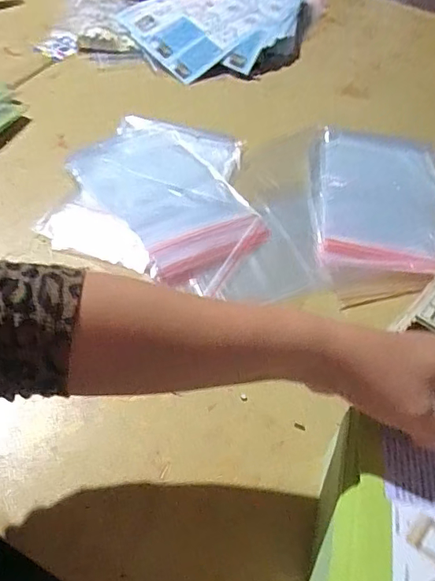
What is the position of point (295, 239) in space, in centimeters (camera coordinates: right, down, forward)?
(9.3, -4.5, 60.9)

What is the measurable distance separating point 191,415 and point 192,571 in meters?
0.146

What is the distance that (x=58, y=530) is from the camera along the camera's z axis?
0.322 m

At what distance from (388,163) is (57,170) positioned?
458 millimetres

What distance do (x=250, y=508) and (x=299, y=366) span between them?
156mm

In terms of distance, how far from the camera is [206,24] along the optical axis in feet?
2.973

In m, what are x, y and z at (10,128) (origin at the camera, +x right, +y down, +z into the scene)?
(-0.297, -0.205, 0.701)

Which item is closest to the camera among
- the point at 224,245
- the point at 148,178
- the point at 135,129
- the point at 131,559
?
the point at 131,559

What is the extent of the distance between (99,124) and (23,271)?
24.61 inches

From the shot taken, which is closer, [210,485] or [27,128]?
[210,485]

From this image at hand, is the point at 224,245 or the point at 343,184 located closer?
the point at 224,245

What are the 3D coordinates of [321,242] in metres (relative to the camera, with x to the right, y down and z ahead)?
(0.124, -0.040, 0.600)

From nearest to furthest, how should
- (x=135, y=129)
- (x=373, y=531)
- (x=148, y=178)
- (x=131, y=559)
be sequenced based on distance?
(x=373, y=531)
(x=131, y=559)
(x=148, y=178)
(x=135, y=129)

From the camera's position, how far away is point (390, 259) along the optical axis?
58.3cm

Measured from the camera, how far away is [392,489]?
0.293 metres

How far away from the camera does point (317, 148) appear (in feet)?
2.431

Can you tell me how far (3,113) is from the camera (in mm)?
709

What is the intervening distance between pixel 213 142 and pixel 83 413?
1.512ft

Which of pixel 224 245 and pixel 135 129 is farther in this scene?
pixel 135 129

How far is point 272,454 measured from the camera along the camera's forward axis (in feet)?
1.310

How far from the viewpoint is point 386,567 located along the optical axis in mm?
255

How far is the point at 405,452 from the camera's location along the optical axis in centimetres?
31.2

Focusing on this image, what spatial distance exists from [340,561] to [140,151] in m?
0.579
